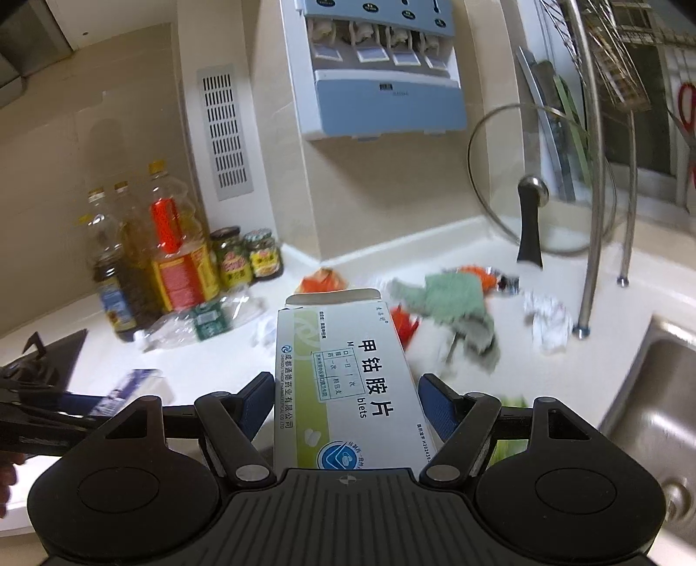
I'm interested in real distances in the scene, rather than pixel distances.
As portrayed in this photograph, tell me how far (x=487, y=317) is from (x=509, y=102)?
1.798 feet

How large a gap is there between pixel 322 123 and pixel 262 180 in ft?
1.04

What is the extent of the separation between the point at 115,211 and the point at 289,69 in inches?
15.12

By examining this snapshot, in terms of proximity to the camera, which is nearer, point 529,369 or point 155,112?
point 529,369

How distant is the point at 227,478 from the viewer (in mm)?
56

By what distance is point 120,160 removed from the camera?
57.5cm

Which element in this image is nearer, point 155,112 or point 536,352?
point 536,352

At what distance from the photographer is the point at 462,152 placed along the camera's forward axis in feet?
2.05

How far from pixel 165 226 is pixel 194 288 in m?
0.12

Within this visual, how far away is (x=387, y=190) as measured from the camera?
0.56 meters

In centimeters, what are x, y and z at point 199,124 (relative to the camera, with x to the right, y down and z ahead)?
(-30.5, -36.9, 55.1)

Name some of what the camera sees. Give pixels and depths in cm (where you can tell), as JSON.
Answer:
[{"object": "glass lid", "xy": [535, 191]}, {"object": "sink", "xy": [653, 392]}, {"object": "white-and-green pill carton", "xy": [343, 383], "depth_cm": 13.3}, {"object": "rack leg", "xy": [587, 283], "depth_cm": 32.4}]

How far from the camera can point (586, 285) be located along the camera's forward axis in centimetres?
32.4

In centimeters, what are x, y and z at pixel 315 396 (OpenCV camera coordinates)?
(-1.3, 3.9, 12.9)

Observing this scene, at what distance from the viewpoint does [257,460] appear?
6.1 centimetres

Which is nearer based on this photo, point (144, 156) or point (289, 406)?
point (289, 406)

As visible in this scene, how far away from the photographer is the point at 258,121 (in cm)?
59.4

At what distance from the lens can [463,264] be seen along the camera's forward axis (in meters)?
0.62
